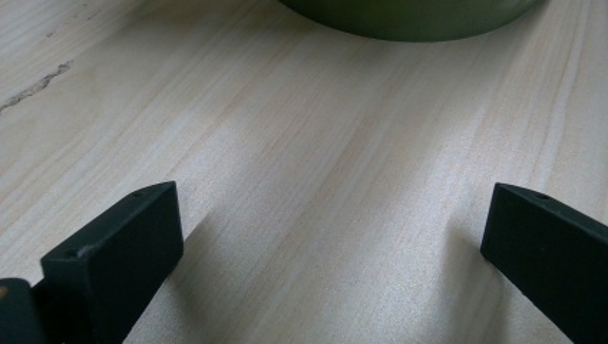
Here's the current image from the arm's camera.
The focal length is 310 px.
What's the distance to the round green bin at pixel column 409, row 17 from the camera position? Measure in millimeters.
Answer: about 126 mm
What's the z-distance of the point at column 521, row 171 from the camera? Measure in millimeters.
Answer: about 110 mm
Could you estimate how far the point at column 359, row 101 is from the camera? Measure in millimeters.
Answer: about 124 mm
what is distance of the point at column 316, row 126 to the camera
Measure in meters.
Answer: about 0.118 m
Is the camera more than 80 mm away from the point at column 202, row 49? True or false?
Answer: true
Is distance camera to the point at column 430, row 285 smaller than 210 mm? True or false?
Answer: true
